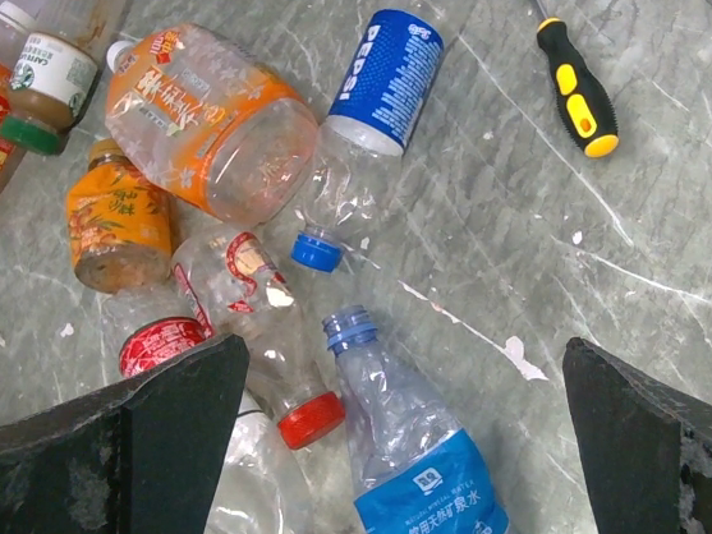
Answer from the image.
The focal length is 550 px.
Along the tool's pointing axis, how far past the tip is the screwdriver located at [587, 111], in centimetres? That'd be 20.8 centimetres.
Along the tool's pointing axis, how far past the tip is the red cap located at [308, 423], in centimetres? That'd be 5.9 centimetres.
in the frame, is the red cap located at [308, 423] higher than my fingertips No.
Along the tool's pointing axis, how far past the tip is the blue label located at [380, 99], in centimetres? That'd be 22.4 centimetres.
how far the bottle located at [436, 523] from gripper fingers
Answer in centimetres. About 17.9 centimetres from the bottle located at [436, 523].
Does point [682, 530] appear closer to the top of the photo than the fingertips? No.
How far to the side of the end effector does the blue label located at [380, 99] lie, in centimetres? For the blue label located at [380, 99]: 2.4 centimetres to the left.
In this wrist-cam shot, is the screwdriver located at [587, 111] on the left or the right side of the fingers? Right, judging by the image.
